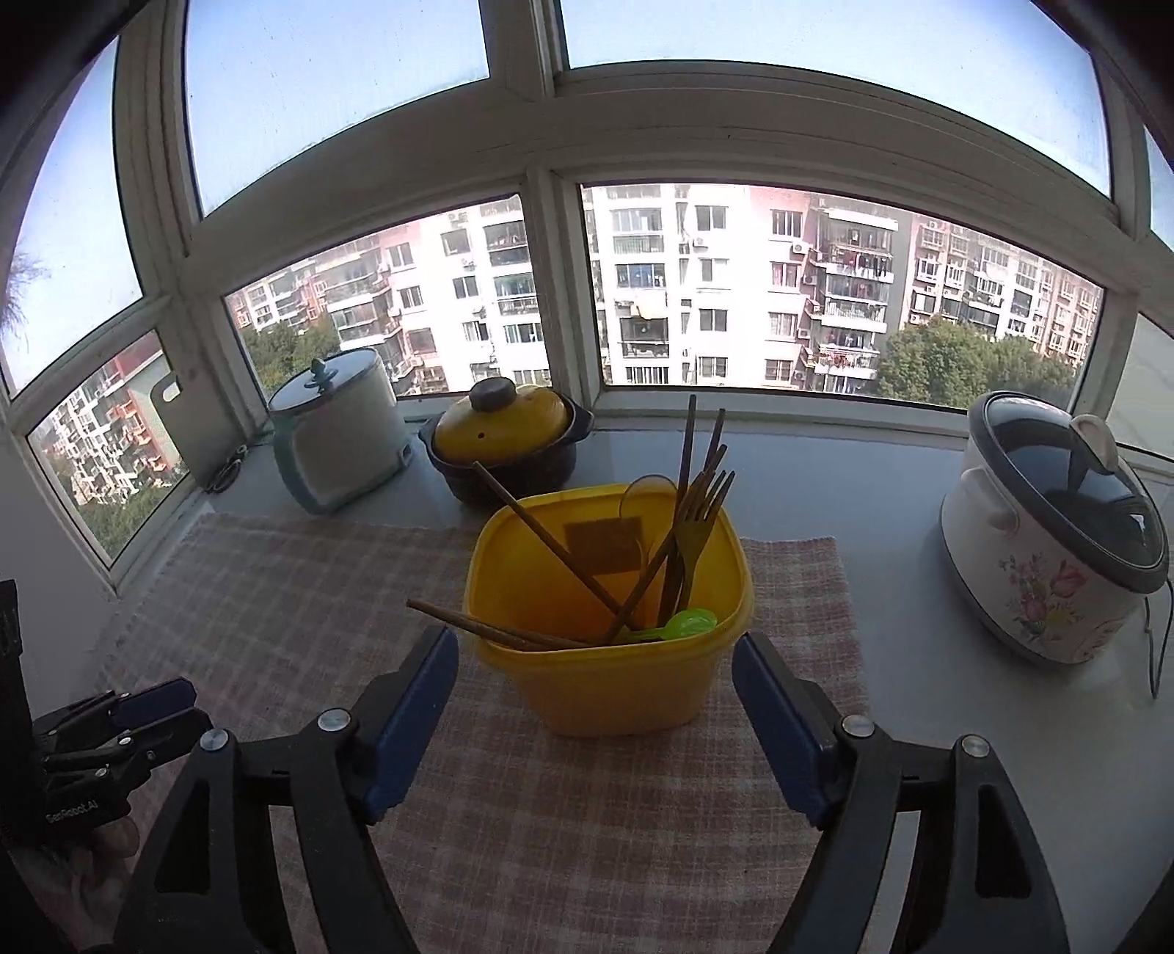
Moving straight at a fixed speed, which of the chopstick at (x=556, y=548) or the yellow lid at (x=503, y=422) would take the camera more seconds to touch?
the yellow lid
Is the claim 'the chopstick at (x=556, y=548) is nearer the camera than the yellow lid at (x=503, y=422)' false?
no
